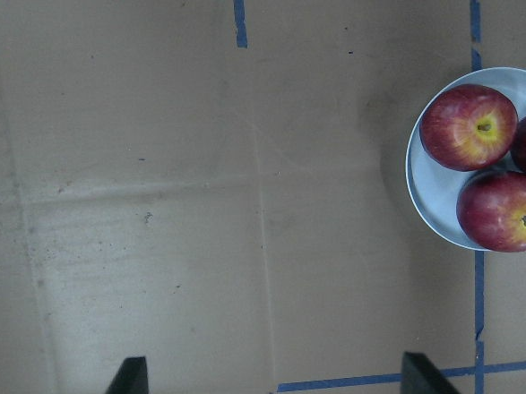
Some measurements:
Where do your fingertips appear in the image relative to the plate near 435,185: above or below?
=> below
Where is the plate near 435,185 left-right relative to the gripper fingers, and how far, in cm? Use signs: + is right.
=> 18.9
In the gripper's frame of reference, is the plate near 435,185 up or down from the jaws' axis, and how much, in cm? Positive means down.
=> -6.3
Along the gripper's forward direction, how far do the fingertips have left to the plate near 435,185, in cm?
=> 27.7
